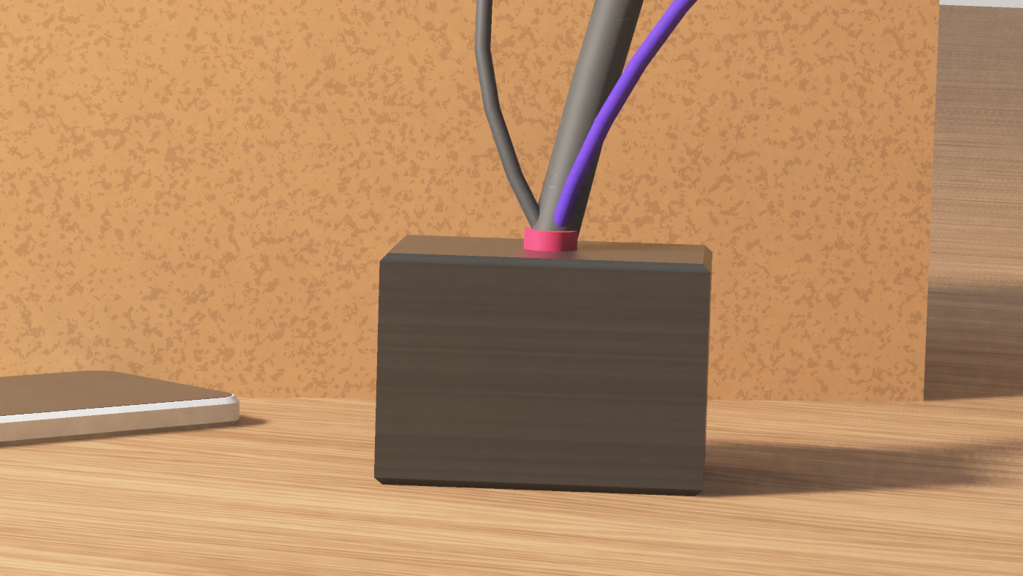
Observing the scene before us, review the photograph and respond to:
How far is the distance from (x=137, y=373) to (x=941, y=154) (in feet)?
4.169

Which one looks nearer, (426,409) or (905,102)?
(426,409)

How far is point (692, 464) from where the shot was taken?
0.986 m

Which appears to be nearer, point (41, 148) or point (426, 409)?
point (426, 409)

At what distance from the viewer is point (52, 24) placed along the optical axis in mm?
1132

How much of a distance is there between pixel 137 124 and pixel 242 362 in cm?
7.7

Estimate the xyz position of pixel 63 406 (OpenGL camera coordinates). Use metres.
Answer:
(-0.122, -0.032, -1.062)

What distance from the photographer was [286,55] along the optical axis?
1.145 metres

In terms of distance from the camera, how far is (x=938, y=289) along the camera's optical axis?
5.036 feet

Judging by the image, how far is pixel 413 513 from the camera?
94.9 centimetres

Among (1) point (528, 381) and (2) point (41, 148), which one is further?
(2) point (41, 148)

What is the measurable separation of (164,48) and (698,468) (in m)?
0.242

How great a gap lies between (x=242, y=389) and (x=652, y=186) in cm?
13.7

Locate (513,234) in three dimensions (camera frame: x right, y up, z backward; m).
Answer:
(0.001, 0.016, -1.163)

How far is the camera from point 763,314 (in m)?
1.179

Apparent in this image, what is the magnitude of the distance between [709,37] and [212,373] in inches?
7.06

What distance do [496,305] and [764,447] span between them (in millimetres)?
127

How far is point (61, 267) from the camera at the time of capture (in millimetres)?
1140

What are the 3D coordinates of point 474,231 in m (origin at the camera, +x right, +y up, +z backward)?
(-0.011, 0.017, -1.161)

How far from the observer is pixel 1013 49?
410.5 centimetres

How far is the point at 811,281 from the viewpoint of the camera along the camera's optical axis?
1180mm
